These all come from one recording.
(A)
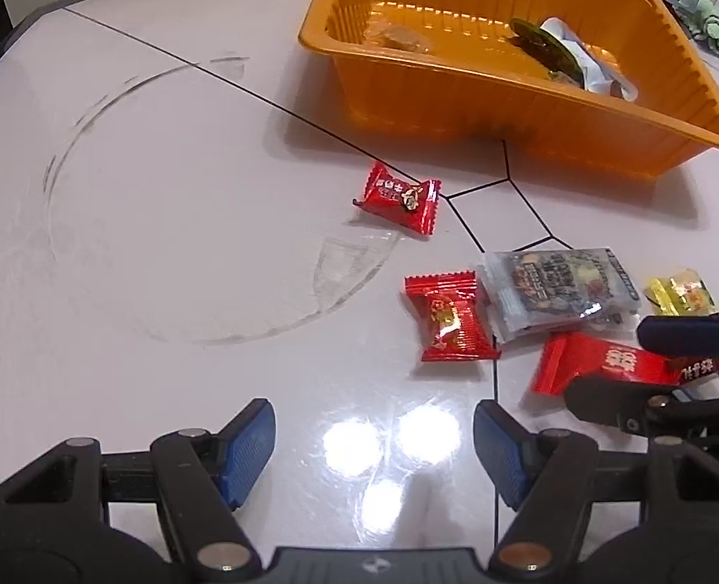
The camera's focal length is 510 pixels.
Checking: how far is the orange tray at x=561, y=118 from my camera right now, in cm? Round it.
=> 27
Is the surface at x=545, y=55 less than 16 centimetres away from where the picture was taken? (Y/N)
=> N.
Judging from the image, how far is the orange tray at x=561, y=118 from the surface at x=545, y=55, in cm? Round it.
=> 12
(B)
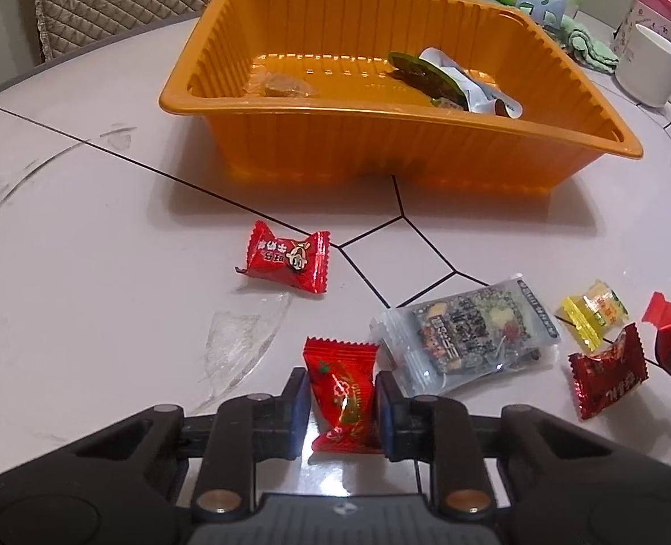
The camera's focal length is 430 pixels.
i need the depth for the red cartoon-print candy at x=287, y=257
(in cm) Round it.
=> 19
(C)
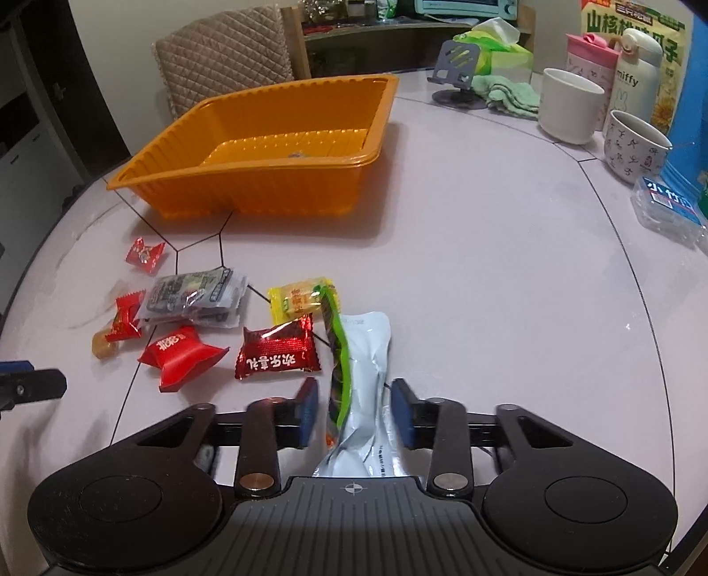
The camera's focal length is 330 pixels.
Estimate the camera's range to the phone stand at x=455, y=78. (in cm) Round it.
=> 36
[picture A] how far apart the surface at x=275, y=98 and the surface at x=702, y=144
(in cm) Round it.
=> 27
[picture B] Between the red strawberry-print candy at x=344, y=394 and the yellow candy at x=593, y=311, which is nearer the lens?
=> red strawberry-print candy
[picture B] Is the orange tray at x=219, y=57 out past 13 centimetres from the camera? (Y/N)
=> Y.
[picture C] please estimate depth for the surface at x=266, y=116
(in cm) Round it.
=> 37
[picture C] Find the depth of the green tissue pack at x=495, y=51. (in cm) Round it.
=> 38
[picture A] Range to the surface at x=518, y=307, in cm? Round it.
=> 22
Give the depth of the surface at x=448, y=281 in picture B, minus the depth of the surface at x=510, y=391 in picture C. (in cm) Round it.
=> 5
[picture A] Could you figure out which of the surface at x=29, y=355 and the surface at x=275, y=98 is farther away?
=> surface at x=275, y=98
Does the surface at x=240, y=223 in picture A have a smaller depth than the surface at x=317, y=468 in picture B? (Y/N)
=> N.
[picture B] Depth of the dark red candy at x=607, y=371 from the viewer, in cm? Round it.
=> 18
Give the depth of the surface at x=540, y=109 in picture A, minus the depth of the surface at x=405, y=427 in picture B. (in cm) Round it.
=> 17
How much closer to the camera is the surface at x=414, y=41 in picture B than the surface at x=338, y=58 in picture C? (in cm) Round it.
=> 74
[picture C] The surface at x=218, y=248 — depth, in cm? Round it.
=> 27
